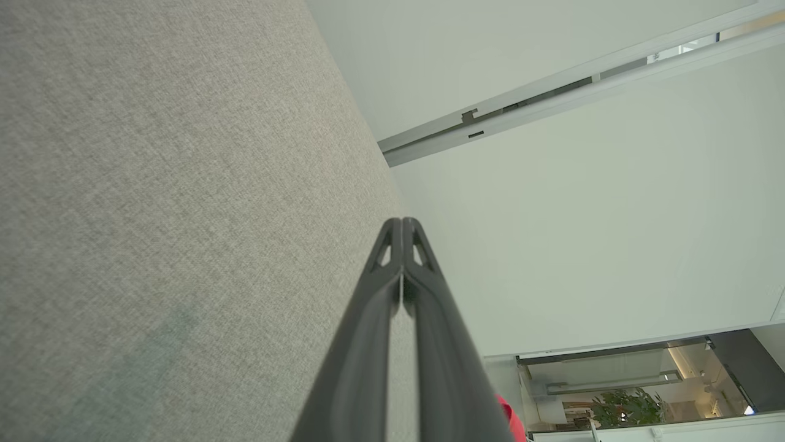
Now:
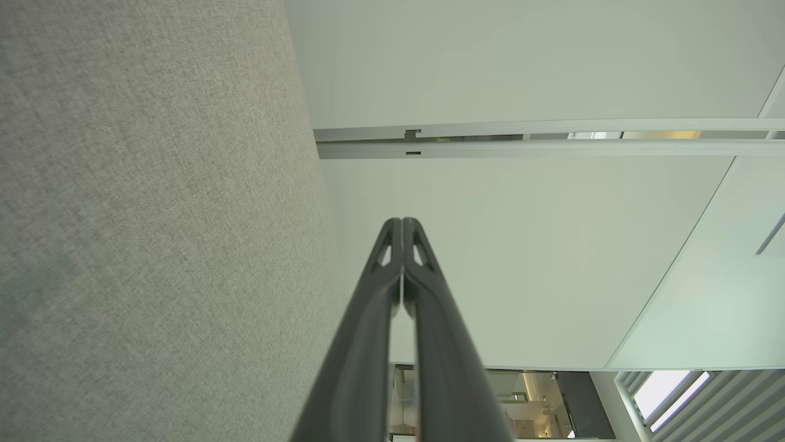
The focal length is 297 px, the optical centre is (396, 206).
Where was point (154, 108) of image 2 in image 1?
[249, 142]
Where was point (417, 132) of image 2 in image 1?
[474, 113]
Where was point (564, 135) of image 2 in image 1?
[642, 61]
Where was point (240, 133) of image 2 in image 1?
[316, 150]
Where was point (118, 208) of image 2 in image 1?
[242, 224]
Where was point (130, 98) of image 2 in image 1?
[230, 137]
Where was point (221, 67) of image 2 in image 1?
[287, 98]
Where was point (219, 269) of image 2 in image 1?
[328, 268]
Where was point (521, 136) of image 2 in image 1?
[590, 79]
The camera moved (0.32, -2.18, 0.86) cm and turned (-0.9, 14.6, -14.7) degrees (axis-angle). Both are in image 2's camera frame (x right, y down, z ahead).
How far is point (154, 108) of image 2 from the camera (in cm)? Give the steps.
Match in image 1: (249, 142)
Lens distortion: too large to triangulate
Estimated depth ≈ 15.5 cm
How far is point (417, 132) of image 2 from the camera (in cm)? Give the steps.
Match in image 1: (474, 113)
Lens distortion: small
With the camera's turn undone = (474, 113) rotated by (0.9, -14.6, 14.7) degrees = (418, 124)
Shift in y = 124 - 132 = -8 px, too small to triangulate
Estimated depth ≈ 68.5 cm
